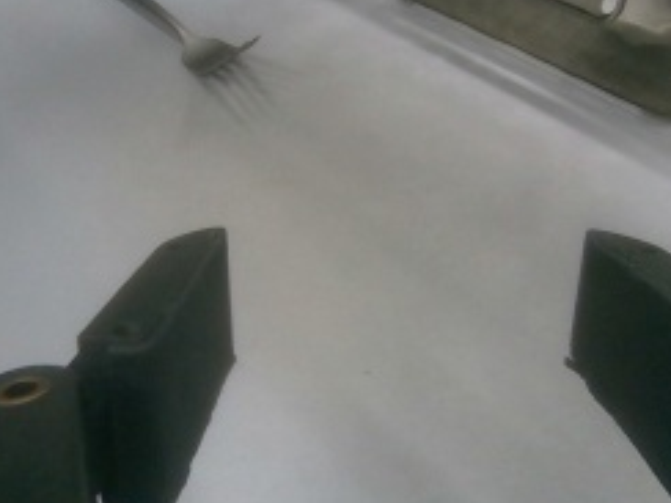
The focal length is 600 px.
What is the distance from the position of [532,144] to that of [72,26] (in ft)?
0.807

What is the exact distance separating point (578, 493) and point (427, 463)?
40mm

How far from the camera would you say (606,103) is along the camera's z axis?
0.235 metres

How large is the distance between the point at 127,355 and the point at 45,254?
0.602 feet

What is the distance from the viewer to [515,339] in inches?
7.23

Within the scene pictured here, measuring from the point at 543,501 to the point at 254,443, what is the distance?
8.1 centimetres

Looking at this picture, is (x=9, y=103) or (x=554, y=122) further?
(x=9, y=103)

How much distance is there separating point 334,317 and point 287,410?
1.32 inches

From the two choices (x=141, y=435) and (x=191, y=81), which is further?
(x=191, y=81)

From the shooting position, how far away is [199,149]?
0.249 meters

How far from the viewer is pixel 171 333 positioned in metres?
0.072

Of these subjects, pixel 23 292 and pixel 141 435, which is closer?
pixel 141 435

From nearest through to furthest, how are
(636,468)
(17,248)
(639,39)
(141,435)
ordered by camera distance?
(141,435) → (636,468) → (639,39) → (17,248)

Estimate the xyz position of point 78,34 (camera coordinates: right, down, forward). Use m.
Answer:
(-0.134, -0.114, 0.310)

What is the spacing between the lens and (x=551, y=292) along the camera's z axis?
0.627 ft

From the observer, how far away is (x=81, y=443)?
5.8cm

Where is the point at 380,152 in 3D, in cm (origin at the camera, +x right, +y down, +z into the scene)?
(1.8, -3.9, 23.5)

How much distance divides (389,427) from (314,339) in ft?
0.120

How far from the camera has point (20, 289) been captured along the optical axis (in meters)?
0.219

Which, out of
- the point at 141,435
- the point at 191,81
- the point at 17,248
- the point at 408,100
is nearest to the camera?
the point at 141,435

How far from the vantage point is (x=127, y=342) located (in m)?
0.067

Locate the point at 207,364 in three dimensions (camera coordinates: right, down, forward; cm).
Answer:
(-1.8, 1.6, 8.8)

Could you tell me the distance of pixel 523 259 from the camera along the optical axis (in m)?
0.199
